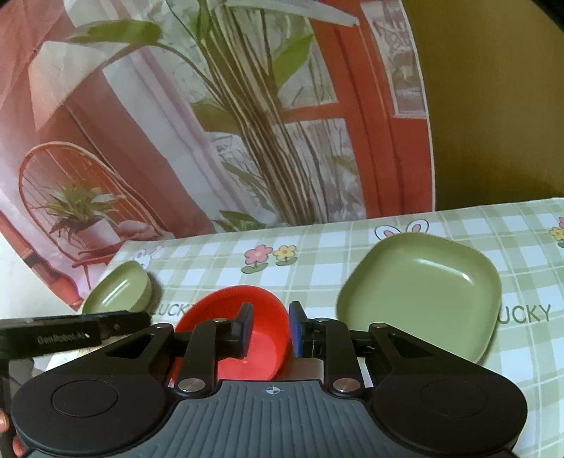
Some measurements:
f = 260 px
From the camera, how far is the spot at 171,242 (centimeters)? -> Depth: 50.1 cm.
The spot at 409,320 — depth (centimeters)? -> It's about 21.5 cm away.
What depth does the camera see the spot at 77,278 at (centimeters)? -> It's about 73.2 cm away.
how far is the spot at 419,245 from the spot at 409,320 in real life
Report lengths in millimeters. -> About 80 mm.
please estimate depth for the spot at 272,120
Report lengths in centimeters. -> 31.2 cm, roughly.
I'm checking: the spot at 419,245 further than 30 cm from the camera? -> no
